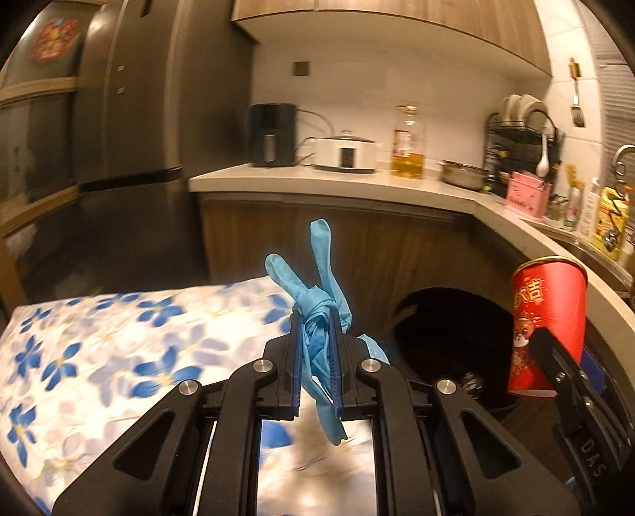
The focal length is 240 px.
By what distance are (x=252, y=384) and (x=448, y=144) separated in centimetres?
139.0

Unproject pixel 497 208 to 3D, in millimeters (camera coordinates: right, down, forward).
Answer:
(545, -152, 578)

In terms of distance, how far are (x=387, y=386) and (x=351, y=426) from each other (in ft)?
0.72

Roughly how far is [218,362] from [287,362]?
0.26m

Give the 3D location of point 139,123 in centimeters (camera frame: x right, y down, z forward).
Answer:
(-58.7, -45.3, 56.3)

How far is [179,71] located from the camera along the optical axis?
0.52 metres

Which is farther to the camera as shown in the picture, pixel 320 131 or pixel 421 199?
pixel 320 131

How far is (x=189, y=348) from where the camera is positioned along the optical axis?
0.982ft

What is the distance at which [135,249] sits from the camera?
2.583ft

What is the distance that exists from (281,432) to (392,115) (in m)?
1.31

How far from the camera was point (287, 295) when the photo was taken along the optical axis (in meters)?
0.45

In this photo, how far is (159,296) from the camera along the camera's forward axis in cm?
40.8

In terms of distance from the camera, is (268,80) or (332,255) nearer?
(332,255)

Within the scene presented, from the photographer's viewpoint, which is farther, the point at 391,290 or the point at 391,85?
the point at 391,85

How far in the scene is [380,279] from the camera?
85.0 centimetres

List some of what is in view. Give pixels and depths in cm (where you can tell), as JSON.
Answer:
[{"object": "curved counter", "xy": [356, 178], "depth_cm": 78.0}, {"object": "fridge", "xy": [131, 99]}, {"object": "round black trash bin", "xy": [448, 337], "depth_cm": 36.3}, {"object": "crumpled blue glove", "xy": [317, 302], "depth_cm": 12.7}, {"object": "blue-flowered cloth", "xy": [111, 341]}]

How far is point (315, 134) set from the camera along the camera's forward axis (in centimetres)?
114.0

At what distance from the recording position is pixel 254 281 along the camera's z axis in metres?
0.49
